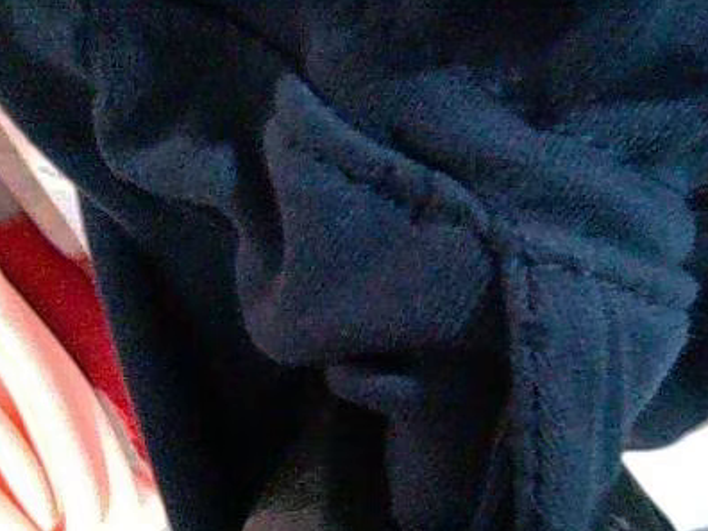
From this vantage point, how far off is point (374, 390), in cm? Roughly 6.0 cm from the viewpoint.
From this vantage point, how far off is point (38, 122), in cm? Roughly 8.8 cm from the viewpoint.
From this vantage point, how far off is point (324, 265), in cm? Roughly 6.1 cm from the viewpoint.
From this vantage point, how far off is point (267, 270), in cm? Roughly 6.9 cm from the viewpoint.
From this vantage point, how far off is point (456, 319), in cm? Roughly 5.6 cm from the viewpoint.
